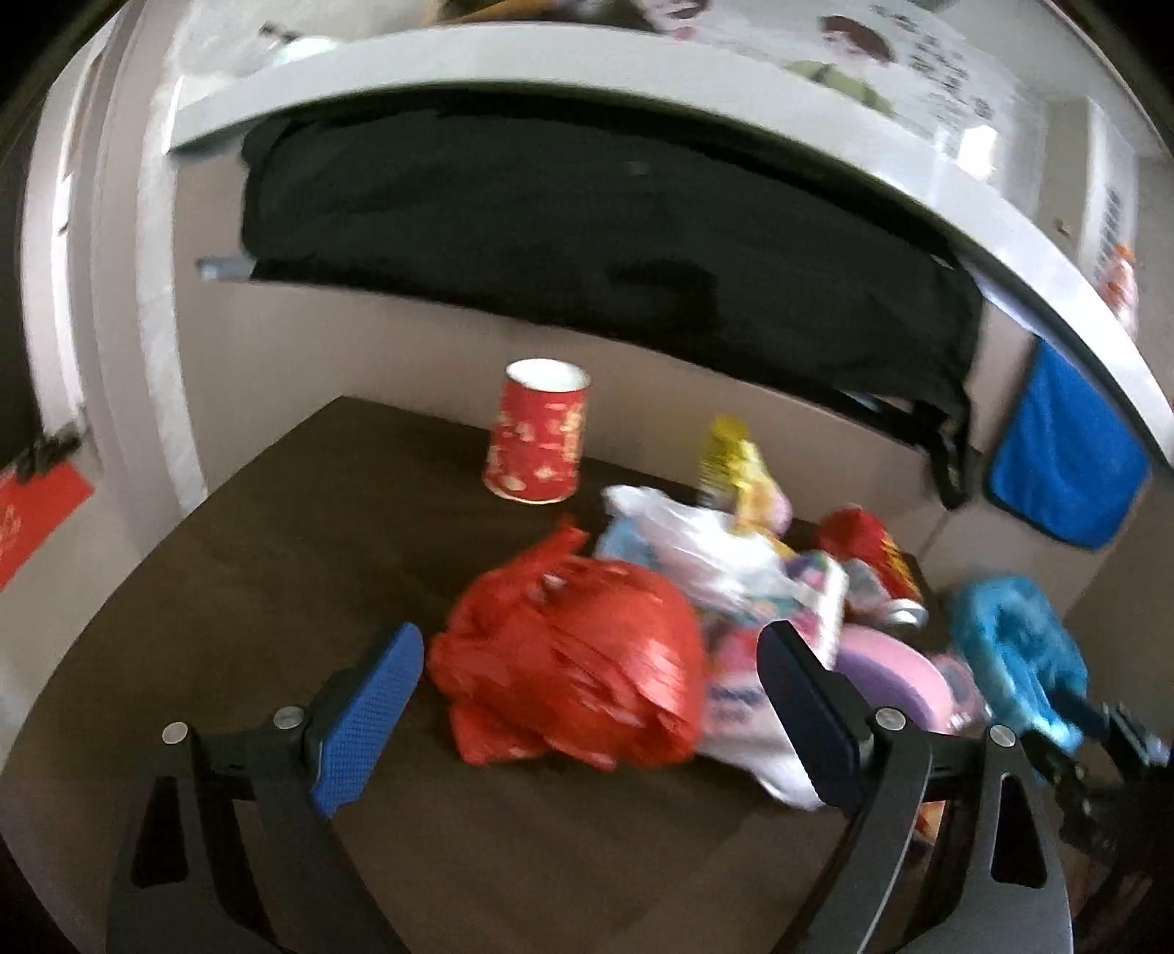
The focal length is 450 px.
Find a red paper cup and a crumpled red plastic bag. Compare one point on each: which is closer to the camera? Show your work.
Red paper cup: pixel (540, 434), depth ≈ 28.2 cm
Crumpled red plastic bag: pixel (573, 661), depth ≈ 14.0 cm
Depths: 14.0 < 28.2
Answer: crumpled red plastic bag
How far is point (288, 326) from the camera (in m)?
0.360
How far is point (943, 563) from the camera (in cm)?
37.0
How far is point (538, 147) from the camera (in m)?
0.243
